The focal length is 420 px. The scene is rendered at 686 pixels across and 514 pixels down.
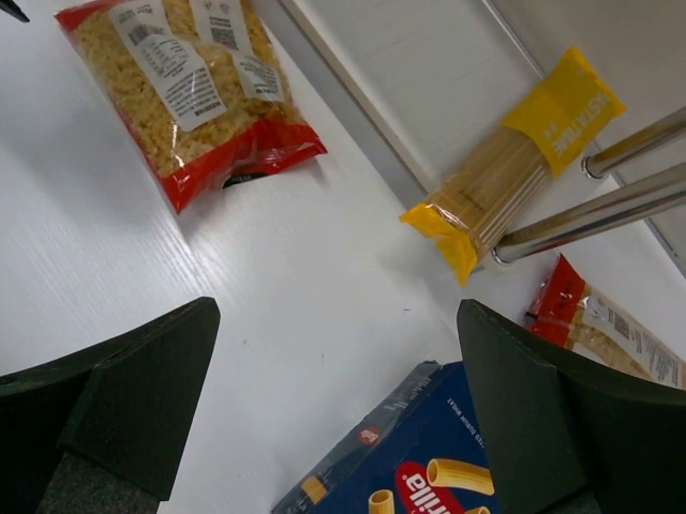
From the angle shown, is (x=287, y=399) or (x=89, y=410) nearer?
(x=89, y=410)

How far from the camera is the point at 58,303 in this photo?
33.7 cm

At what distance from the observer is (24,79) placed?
14.41 inches

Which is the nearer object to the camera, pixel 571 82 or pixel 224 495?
pixel 224 495

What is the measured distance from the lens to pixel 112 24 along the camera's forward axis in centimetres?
35.9

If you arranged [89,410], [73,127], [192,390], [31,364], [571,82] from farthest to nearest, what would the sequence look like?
[571,82], [73,127], [31,364], [192,390], [89,410]

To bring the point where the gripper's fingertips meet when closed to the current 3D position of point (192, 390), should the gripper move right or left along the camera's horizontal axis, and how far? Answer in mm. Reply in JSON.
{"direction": "left", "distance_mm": 43}

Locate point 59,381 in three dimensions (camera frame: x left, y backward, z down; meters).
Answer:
(0.052, -0.074, 0.023)

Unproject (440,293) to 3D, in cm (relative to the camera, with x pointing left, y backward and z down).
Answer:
(-9.2, -44.1, 4.2)

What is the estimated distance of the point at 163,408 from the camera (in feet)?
0.35

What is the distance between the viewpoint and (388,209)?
1.460 ft

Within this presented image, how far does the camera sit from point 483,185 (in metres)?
0.36

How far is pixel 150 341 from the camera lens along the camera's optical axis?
101mm

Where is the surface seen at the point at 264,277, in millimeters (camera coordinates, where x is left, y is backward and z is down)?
(82, -391, 22)

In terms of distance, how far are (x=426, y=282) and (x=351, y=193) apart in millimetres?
121

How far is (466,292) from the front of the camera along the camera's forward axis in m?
0.45

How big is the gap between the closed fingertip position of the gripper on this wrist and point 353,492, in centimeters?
22.4

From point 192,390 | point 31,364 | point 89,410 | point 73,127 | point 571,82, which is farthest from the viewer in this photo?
point 571,82

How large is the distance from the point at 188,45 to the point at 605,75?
17.11 inches

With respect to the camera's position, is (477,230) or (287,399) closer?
(477,230)

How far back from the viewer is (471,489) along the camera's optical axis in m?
0.33

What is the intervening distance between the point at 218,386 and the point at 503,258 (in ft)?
0.91

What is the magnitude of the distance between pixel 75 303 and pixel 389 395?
281mm

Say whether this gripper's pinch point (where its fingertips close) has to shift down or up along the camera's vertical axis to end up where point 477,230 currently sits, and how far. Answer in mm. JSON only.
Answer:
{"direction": "up", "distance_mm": 38}

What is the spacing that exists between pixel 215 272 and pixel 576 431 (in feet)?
1.14

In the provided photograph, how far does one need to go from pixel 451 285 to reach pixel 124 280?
1.027 feet

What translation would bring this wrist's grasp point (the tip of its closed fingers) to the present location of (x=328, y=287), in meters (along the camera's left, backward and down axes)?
(0.017, -0.258, 0.013)
